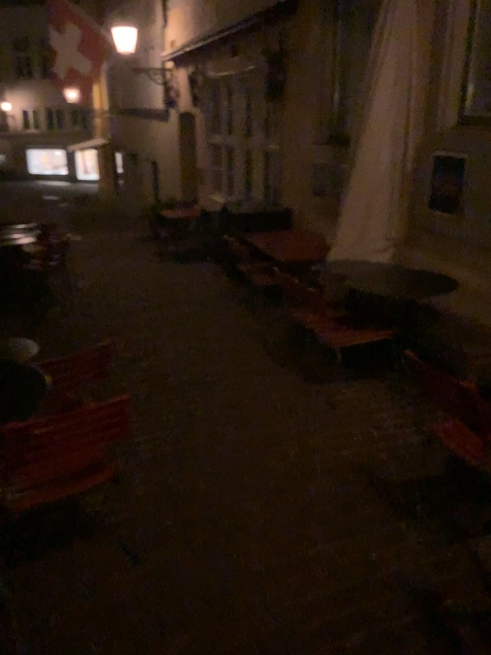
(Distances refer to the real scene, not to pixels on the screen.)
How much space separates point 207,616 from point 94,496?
89 centimetres

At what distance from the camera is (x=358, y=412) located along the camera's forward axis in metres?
3.42

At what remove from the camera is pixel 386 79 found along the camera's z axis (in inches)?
164

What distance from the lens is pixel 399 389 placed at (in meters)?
3.67

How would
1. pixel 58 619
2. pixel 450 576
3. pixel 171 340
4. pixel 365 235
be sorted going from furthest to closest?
pixel 171 340
pixel 365 235
pixel 450 576
pixel 58 619

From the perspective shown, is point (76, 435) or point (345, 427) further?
point (345, 427)

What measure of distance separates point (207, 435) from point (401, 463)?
1.10 meters

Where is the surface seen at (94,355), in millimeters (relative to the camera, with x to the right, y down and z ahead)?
(-667, 157, 2455)

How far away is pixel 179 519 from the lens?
8.07 feet

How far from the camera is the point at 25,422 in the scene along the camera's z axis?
75.7 inches

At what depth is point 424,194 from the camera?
4406 mm

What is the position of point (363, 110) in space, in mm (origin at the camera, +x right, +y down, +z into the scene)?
(919, -1628, 4273)

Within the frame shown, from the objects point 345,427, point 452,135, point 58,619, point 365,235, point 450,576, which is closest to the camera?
point 58,619

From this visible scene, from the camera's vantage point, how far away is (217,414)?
3.49 metres

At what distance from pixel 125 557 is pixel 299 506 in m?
0.79

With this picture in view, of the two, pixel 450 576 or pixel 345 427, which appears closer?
pixel 450 576

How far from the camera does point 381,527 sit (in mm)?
2324

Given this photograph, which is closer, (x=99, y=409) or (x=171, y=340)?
(x=99, y=409)

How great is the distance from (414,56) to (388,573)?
3.65 meters

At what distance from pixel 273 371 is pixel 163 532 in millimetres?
1957

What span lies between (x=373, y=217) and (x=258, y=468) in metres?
2.40

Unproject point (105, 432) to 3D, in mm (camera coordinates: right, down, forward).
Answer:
(-493, 395, 1947)

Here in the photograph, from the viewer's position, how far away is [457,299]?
387 cm
